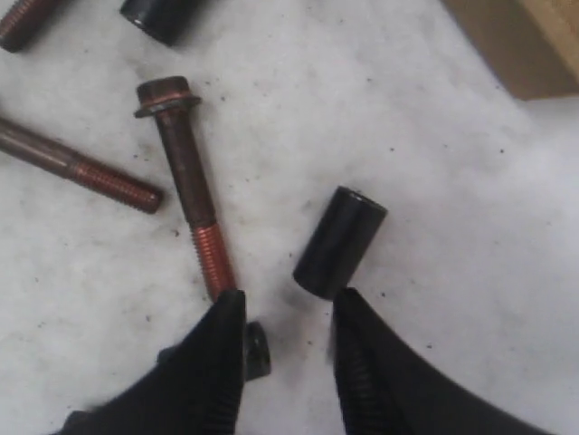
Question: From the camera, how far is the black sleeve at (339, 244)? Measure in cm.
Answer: Approximately 13.7 cm.

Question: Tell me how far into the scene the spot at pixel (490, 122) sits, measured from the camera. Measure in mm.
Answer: Approximately 147 mm.

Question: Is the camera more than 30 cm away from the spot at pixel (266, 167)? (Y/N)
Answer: N.

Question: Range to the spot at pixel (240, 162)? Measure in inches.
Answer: Approximately 5.8 in.

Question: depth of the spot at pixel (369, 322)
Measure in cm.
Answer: I'd estimate 9.6 cm.

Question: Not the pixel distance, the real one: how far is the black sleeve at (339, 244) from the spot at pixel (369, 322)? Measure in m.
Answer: The distance is about 0.043 m.

